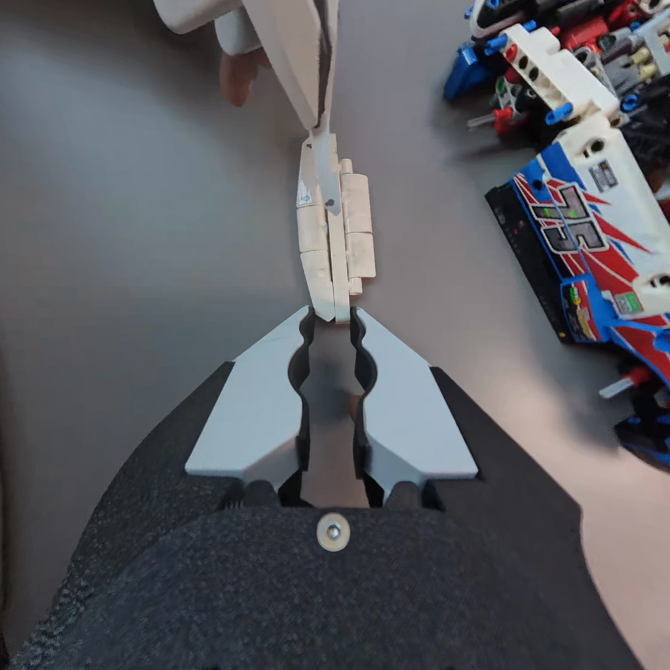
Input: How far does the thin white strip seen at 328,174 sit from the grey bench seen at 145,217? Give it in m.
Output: 0.106 meters
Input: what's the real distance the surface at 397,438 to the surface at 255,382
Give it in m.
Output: 0.045 meters
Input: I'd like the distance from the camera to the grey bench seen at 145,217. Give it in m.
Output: 0.152 meters
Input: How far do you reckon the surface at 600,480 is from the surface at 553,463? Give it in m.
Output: 0.029 meters
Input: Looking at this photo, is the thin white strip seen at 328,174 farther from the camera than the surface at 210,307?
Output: nope
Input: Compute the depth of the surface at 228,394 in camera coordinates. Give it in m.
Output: 0.082 meters
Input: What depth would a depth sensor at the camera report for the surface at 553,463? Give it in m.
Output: 0.160 meters
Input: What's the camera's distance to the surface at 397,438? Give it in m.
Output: 0.070 meters
